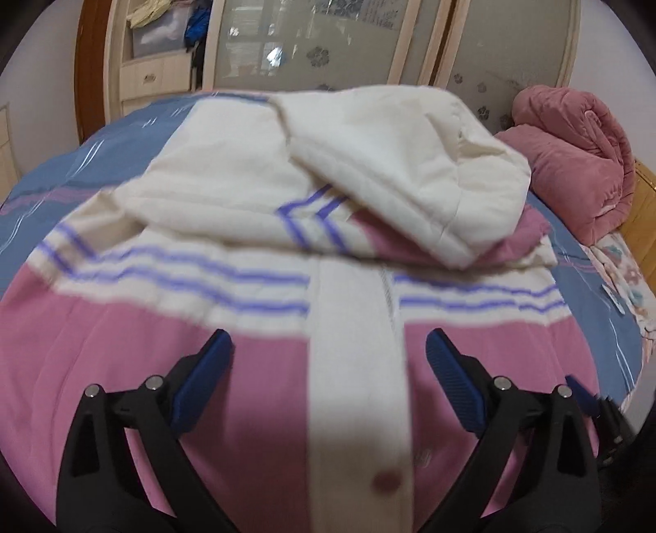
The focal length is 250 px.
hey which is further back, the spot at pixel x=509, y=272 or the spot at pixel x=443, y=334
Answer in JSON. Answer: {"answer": "spot at pixel x=509, y=272"}
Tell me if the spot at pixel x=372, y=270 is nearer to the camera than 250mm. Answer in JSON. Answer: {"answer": true}
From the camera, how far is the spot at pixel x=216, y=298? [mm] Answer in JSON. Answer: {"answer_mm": 126}
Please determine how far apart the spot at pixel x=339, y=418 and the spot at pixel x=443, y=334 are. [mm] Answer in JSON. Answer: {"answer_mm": 64}
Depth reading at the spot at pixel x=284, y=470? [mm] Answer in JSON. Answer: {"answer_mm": 81}
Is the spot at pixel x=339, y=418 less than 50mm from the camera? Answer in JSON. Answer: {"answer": false}
